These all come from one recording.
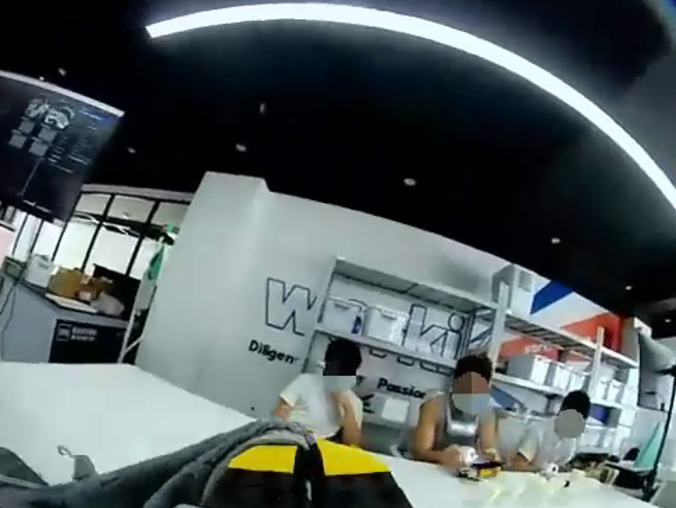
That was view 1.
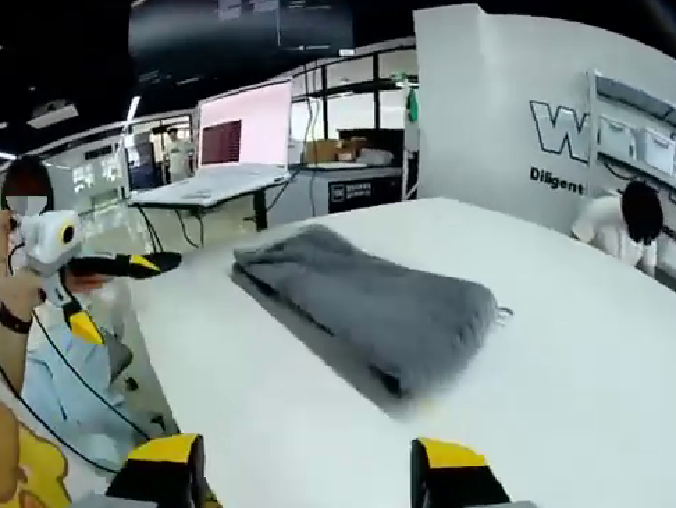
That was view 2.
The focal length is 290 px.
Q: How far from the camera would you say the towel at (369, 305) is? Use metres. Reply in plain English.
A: Estimated at 0.32 metres.
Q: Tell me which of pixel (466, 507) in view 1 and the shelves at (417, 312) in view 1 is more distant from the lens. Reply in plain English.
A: The shelves at (417, 312) in view 1 is farther.
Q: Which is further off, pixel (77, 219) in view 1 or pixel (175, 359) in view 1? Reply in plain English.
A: That would be pixel (77, 219) in view 1.
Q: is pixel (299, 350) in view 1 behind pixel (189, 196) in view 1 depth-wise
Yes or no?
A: No.
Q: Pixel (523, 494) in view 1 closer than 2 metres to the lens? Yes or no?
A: Yes.
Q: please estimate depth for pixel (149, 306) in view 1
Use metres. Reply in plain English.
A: Somewhere near 2.52 metres.
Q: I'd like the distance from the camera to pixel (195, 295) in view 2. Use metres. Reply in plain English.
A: About 0.38 metres.
